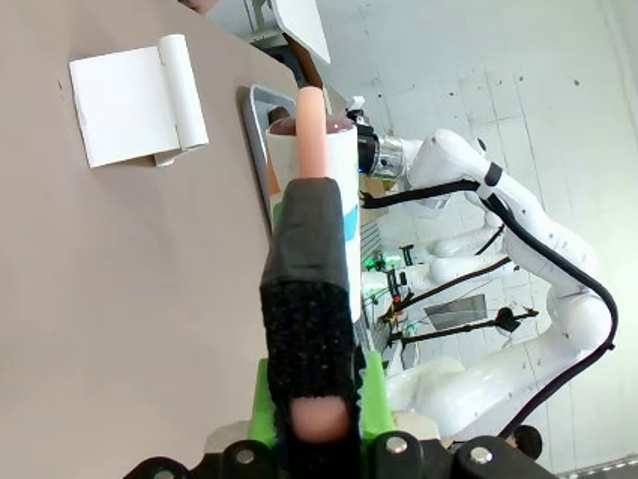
The spot at pixel column 188, row 215 appears at a camera distance of 624 mm.
The spot at pixel column 239, row 298 sits 716 mm from the camera.
The camera sees the spot at pixel column 176, row 323 at a depth of 551 mm.
